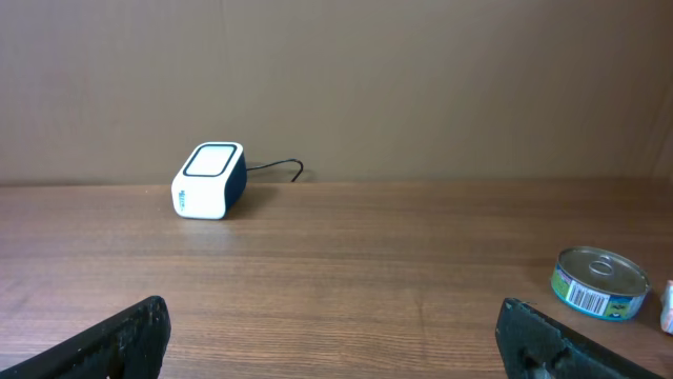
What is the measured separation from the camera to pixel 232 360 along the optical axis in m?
0.30

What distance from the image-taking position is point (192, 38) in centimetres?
57.0

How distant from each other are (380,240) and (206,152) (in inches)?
12.80

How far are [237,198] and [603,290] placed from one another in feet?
1.61

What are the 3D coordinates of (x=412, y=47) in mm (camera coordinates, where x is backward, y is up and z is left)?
(-553, 228, -129)

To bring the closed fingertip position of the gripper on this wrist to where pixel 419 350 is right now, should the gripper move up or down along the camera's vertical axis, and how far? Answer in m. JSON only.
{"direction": "down", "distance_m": 0.110}

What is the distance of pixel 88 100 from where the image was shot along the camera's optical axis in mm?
627

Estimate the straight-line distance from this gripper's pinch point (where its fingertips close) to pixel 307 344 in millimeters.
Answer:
247

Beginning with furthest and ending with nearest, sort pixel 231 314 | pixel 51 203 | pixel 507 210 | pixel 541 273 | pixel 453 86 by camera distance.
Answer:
pixel 51 203, pixel 453 86, pixel 507 210, pixel 541 273, pixel 231 314

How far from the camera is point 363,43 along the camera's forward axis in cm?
55.6

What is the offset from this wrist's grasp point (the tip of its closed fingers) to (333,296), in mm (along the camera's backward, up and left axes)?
(-276, -82, -1)

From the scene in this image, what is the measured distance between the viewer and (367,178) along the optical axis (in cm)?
65.2

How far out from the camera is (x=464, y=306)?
13.72 inches

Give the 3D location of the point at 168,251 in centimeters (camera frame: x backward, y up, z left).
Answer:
(-46.2, -8.5, 22.4)

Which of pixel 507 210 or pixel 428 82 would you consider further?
pixel 428 82

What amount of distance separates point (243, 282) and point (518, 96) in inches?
20.71

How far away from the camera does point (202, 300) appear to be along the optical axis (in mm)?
372

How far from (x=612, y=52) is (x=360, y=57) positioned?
1.313 feet

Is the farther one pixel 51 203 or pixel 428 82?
pixel 51 203

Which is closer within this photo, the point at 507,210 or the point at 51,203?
the point at 507,210

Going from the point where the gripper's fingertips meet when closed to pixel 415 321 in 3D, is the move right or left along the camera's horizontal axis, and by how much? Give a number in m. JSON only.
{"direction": "right", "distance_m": 0.081}

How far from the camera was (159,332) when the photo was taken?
9.0 centimetres

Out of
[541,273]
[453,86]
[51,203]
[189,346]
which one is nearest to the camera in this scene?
[189,346]

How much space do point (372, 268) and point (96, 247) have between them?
0.39 m

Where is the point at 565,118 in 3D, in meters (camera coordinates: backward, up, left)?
(-0.583, 0.120, -0.399)

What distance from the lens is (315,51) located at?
22.26 inches

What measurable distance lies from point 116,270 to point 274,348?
10.00 inches
